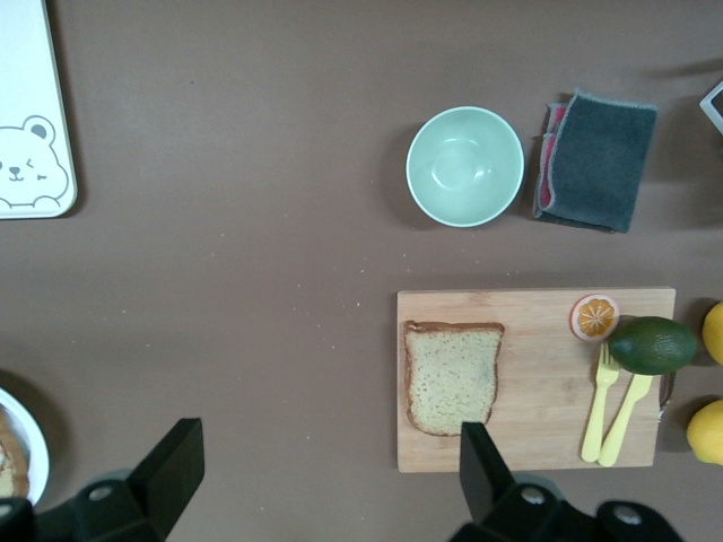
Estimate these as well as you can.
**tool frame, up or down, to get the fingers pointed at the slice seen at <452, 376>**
down

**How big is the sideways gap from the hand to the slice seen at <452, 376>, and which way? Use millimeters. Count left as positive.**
-119

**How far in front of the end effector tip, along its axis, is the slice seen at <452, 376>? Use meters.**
0.34

